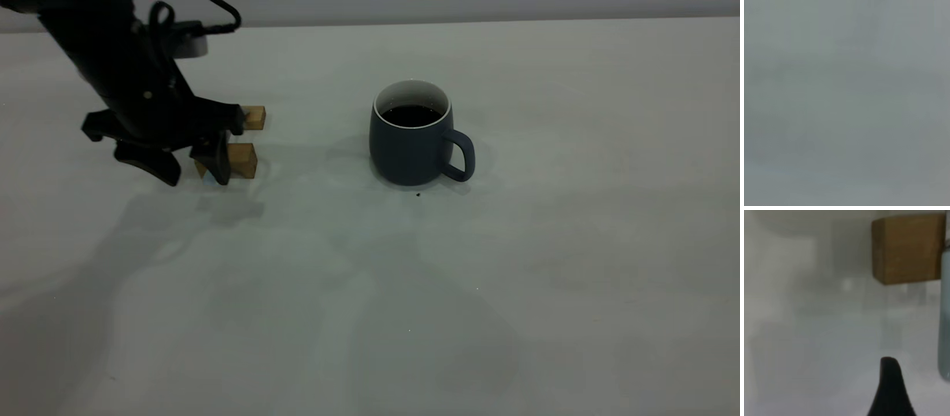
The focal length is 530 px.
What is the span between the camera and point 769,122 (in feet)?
1.718

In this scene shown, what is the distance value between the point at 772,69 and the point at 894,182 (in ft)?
0.566

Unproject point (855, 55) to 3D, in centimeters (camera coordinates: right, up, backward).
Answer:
(1.0, 5.1, -57.7)

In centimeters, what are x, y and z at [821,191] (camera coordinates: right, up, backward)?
(-2.4, -8.3, -49.5)

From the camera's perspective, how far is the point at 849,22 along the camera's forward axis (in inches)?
23.57

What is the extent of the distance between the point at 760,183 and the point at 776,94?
100 mm

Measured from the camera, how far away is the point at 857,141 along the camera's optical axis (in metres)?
0.525

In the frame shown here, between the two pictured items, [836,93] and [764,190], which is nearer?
[764,190]

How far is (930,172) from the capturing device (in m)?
0.519

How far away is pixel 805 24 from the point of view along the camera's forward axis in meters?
0.590

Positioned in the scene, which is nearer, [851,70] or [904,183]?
[904,183]

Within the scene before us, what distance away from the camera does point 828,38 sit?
584 millimetres

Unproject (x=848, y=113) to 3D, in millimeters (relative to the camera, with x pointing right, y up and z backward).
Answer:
(1, -11, -540)

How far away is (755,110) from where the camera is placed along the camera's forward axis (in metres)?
0.528

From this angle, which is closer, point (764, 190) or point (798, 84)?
point (764, 190)

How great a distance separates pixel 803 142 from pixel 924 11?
21.9 cm

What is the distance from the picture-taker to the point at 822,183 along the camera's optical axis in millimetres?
498

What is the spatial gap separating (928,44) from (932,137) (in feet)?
0.374

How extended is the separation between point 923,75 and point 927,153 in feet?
0.298

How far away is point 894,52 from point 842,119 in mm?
103

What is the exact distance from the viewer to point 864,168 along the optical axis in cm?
51.2
